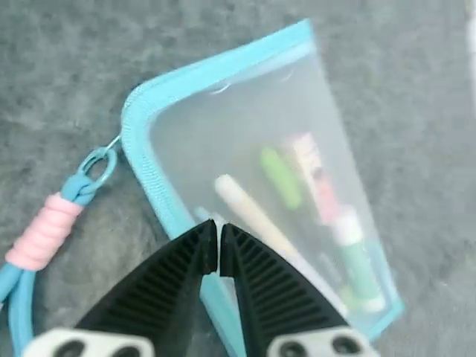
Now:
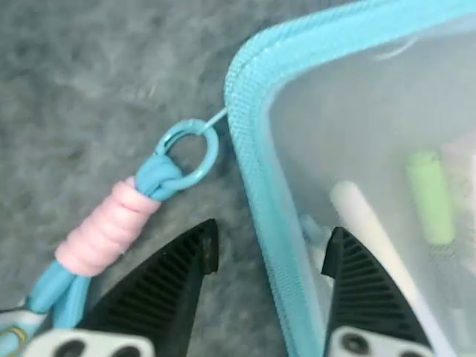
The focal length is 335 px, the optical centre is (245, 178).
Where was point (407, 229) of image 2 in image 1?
[270, 196]
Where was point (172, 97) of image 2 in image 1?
[91, 124]
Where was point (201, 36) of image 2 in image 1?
[107, 84]
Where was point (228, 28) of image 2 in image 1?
[124, 78]
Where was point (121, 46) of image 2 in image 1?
[52, 94]
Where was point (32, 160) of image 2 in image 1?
out of view
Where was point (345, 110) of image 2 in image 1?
[211, 122]
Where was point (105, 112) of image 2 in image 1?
[45, 138]
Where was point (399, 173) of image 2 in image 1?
[255, 159]
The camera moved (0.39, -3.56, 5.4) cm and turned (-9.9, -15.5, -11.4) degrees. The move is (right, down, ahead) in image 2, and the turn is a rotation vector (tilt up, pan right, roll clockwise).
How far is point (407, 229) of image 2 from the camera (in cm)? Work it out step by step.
In image 1: (270, 196)
Lens distortion: small
Corrected for the turn = (270, 196) rotated by (9.9, 15.5, 11.4) degrees = (367, 152)
Parallax in y = 152 - 229 = -77 px
Pixels from centre = 152 - 178 = -26 px
Depth = (focal length · move down - pixels from centre · move ahead) / parallax = (335 · (-3.56) - (-26) · 5.4) / (-77) = (-1192.6 - (-140.4)) / (-77) = -1052.2 / (-77) = 13.7 cm
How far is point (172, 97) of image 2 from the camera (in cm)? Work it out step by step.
In image 1: (91, 124)
Lens distortion: small
Corrected for the turn = (91, 124) rotated by (9.9, 15.5, 11.4) degrees = (204, 49)
Parallax in y = 49 - 97 = -48 px
Pixels from centre = 49 - 178 = -129 px
Depth = (focal length · move down - pixels from centre · move ahead) / parallax = (335 · (-3.56) - (-129) · 5.4) / (-48) = (-1192.6 - (-696.6)) / (-48) = -496 / (-48) = 10.3 cm
